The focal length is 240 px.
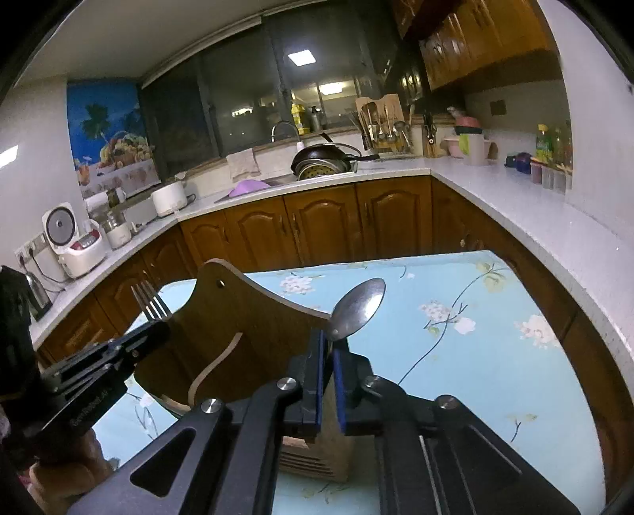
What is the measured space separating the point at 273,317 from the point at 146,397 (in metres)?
0.304

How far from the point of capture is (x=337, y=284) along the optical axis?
1.355ft

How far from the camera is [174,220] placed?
1278 millimetres

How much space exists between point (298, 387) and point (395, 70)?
194.1cm

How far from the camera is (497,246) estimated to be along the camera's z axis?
47.8cm

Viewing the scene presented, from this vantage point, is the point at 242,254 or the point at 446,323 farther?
the point at 242,254

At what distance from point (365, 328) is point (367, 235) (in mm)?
934

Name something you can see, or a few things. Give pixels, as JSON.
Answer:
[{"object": "tropical poster", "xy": [107, 135]}]

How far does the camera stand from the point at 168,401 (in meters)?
0.133

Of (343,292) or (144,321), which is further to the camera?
(144,321)

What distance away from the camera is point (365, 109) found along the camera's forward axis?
117.1cm

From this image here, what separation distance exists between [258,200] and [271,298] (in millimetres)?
1138

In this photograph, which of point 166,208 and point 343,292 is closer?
point 343,292

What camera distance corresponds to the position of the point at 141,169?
1.582 meters

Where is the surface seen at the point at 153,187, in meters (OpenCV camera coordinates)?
(-1.539, -0.768, 1.745)

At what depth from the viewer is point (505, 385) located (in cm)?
18.4

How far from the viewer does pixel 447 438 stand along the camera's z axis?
5.0 centimetres

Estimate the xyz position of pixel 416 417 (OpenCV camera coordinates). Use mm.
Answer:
(29, 45, 62)
